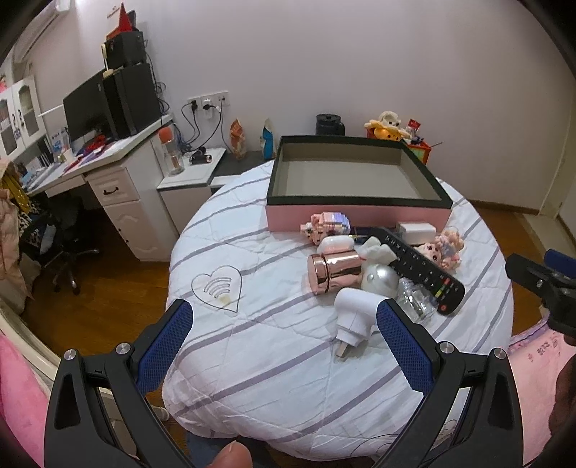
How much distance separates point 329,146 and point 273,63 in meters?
0.840

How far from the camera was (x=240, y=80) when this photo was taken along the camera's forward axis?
960 mm

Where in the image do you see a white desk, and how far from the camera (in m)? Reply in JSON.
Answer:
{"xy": [107, 169], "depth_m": 0.732}

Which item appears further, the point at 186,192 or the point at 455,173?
the point at 455,173

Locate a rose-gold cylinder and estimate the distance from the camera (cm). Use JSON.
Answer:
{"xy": [332, 271], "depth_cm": 22.9}

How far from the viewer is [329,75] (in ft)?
3.028

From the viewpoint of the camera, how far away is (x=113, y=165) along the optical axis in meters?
0.731

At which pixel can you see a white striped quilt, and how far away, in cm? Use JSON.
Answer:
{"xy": [273, 345], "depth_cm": 20.6}

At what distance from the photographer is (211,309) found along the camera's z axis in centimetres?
23.7

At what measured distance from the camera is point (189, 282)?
10.37 inches

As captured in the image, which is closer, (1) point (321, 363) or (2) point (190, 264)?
(1) point (321, 363)

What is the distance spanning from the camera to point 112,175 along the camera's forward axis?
75.9 centimetres

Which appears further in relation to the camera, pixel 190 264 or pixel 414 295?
pixel 190 264

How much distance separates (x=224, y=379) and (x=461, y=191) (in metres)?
1.981

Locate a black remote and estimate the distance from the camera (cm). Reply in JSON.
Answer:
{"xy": [421, 270], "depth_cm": 22.9}

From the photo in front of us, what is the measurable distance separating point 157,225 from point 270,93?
0.927 m

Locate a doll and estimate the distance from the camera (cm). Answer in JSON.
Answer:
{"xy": [442, 248], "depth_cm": 23.2}

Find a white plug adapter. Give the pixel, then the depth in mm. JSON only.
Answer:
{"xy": [355, 315], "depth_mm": 191}

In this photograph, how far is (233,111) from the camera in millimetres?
1088

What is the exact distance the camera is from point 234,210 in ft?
1.179

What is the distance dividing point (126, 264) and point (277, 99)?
1.407 m

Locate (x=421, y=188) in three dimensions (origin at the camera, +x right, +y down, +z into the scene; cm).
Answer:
(26.3, -9.2, 35.7)

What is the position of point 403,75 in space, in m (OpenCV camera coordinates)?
(0.675, -0.902, 0.851)
